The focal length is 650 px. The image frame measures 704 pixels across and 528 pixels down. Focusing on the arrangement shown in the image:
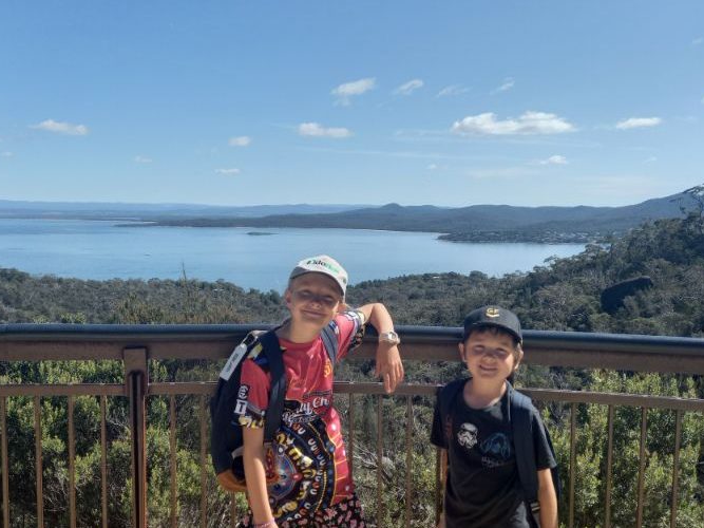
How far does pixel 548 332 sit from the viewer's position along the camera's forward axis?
2.27 m

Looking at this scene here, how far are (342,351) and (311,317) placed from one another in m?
0.24

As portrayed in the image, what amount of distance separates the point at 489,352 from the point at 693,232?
125 ft

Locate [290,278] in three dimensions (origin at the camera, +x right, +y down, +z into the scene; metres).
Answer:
(-0.20, 0.05, 2.11)

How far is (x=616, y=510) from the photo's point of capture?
624 cm

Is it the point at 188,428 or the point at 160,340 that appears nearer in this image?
the point at 160,340

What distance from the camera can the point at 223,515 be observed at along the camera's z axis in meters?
5.00

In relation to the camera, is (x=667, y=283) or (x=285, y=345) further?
(x=667, y=283)

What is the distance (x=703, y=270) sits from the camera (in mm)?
27127

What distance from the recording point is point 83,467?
5856 millimetres

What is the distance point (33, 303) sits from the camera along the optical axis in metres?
21.5

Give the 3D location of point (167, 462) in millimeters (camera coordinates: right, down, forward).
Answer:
(-1774, 1902, 6203)

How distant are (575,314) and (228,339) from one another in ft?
69.7

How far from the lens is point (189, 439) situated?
750cm

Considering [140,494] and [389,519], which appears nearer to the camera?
[140,494]

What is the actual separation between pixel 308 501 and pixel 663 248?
36056 mm

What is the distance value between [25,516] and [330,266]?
239 inches

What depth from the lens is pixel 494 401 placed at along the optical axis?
2.06 meters

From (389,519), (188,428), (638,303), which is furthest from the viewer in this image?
(638,303)

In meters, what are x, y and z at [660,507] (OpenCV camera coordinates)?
(2.83, 2.24, 6.10)

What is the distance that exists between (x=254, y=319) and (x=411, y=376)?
10.5 m

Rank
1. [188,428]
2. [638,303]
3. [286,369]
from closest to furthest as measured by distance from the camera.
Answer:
[286,369]
[188,428]
[638,303]

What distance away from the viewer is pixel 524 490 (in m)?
1.99
